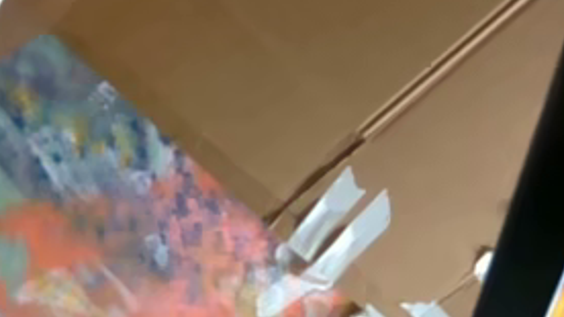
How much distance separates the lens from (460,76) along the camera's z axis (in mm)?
943

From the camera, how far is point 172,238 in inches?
44.64

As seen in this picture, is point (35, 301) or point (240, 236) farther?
point (35, 301)

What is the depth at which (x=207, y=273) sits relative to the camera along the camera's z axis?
1.159 metres

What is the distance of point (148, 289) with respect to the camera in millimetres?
1185

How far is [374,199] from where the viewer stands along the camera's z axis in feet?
3.424

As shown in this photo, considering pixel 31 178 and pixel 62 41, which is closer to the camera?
pixel 62 41

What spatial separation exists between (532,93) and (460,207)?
209mm

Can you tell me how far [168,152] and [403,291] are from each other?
0.453 metres

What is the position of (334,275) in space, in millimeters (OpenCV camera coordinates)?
(88, 196, 1113)

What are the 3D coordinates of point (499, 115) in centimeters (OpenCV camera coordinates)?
(31.7, -6.2, 96.0)

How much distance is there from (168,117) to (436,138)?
406 millimetres

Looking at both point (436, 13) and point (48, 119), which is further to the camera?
point (48, 119)

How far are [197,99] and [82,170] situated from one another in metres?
0.243

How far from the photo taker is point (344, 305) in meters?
1.156

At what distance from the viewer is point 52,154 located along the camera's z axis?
3.558 ft

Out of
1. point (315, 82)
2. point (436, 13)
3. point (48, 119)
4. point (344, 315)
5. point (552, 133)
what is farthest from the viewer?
point (344, 315)

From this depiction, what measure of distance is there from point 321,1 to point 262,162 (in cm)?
26.6

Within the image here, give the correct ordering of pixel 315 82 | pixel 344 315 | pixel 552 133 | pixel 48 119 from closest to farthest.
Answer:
pixel 552 133 → pixel 315 82 → pixel 48 119 → pixel 344 315

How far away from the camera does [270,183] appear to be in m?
1.052

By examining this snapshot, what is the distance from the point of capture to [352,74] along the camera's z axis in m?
0.959

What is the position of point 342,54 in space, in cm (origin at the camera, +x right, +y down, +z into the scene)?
(8.6, -14.8, 94.9)

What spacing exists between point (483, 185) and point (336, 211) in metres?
0.232
